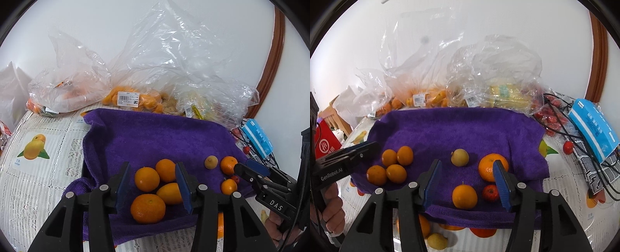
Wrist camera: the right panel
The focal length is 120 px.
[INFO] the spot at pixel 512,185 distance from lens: 7.6 centimeters.
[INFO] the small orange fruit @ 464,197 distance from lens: 12.7 centimeters.
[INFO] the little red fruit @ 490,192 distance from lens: 13.4 centimeters.
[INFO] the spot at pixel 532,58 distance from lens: 11.8 centimeters.
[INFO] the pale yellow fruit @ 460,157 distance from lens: 17.5 centimeters.
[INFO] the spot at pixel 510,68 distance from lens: 17.0 centimeters.
